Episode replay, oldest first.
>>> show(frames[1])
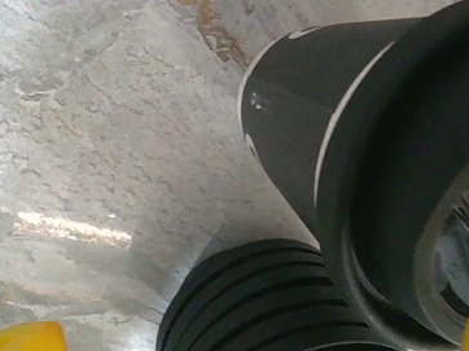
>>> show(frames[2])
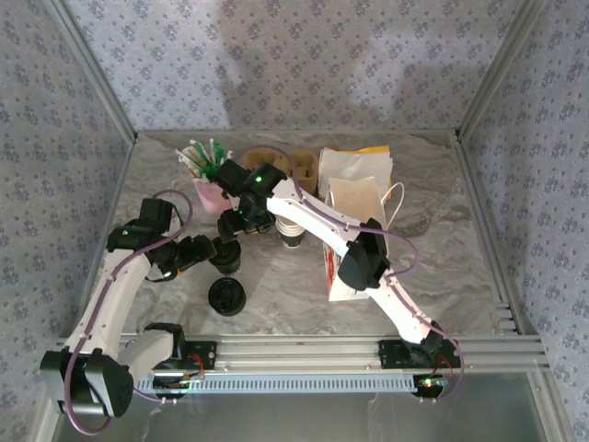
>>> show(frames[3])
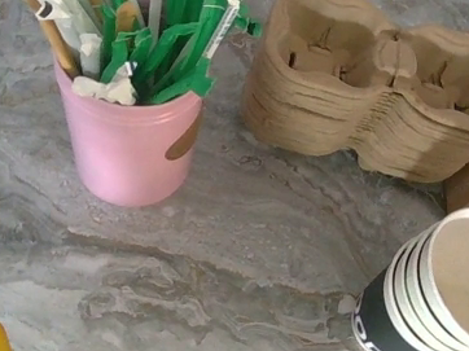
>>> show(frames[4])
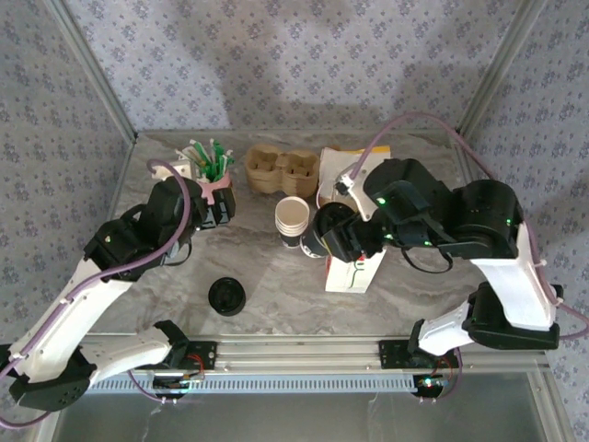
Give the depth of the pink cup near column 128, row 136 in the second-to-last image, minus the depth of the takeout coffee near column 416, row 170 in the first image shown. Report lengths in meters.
0.249 m.
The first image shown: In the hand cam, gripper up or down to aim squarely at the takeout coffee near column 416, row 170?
Up.
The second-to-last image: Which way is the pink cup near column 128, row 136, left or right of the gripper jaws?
Left.
